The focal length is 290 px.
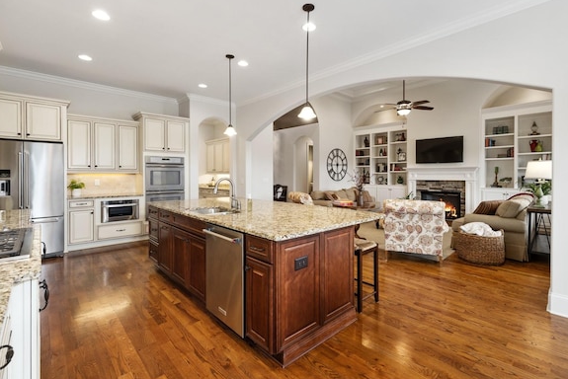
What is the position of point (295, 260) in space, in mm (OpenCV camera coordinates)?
(87, 495, 2063)

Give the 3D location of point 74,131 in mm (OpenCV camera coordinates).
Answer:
(-3477, -968, 4921)

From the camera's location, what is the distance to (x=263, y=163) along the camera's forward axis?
6.80 metres

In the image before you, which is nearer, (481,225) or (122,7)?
(122,7)

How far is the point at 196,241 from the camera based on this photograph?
2848mm

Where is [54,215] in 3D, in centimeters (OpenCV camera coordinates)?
(-350, 39, 457)

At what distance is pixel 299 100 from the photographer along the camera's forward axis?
4.96 m

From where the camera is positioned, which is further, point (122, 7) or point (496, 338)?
point (122, 7)

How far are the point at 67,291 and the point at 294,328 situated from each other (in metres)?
2.71

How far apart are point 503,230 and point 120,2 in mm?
5451

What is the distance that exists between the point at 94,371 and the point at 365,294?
2.36 meters

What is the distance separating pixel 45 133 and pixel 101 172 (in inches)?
39.2

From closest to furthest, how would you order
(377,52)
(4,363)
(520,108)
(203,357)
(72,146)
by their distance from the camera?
1. (4,363)
2. (203,357)
3. (377,52)
4. (72,146)
5. (520,108)

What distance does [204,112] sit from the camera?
6112 millimetres

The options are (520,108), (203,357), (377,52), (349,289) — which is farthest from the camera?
(520,108)

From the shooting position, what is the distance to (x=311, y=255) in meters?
2.18

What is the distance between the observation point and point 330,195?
769 centimetres

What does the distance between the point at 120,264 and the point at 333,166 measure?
6.43 m

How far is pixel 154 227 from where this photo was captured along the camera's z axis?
155 inches

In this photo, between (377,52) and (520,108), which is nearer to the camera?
(377,52)

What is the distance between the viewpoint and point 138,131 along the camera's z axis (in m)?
5.54

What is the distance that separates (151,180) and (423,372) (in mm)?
5105

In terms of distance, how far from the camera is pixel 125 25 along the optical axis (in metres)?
3.17
